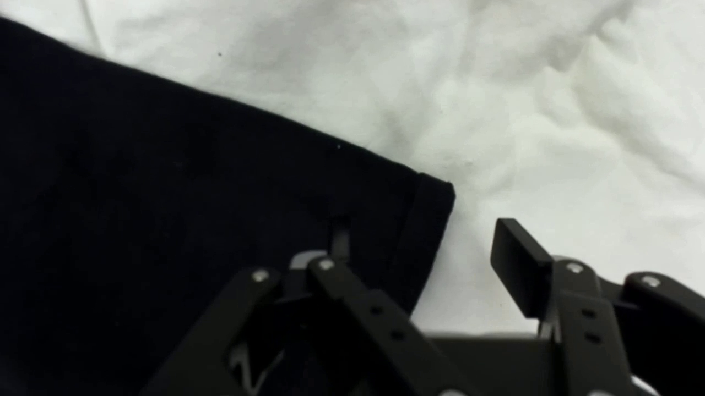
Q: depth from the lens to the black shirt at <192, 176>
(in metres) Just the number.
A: 0.174
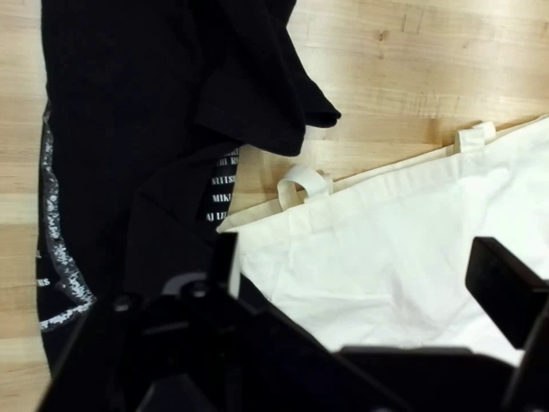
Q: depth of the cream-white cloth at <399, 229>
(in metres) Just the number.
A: 0.435
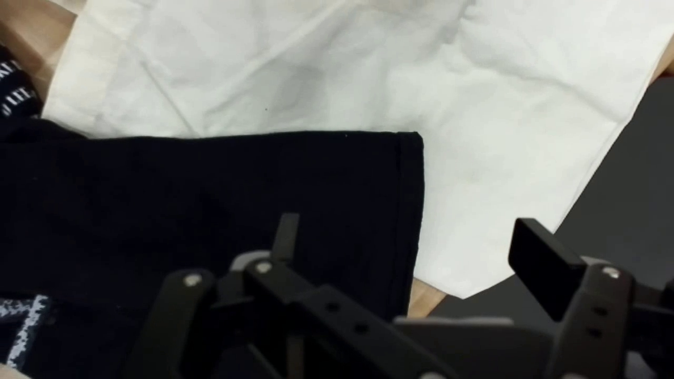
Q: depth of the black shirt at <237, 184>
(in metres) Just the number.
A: 0.253
